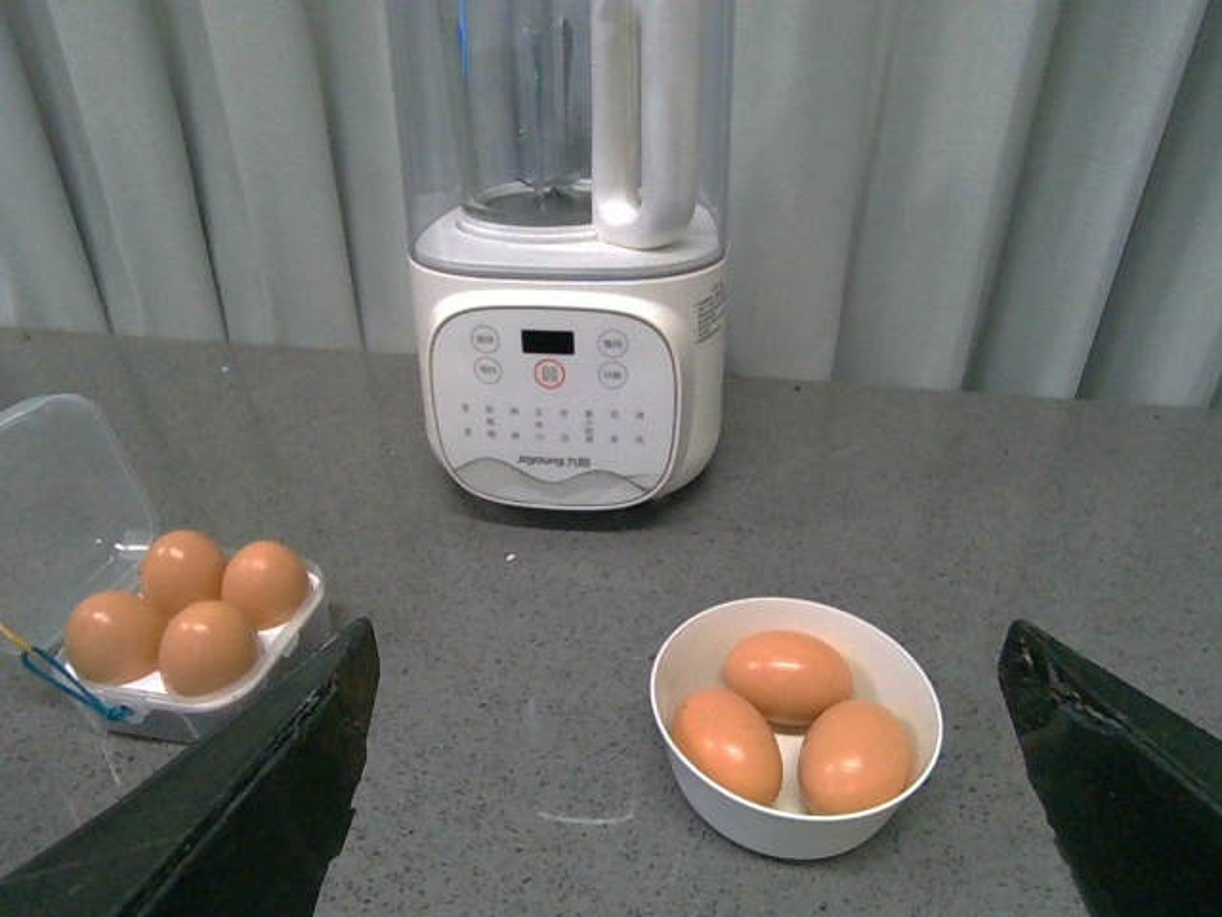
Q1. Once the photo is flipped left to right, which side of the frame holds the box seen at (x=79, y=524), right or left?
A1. right

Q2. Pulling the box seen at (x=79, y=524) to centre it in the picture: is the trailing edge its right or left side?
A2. left

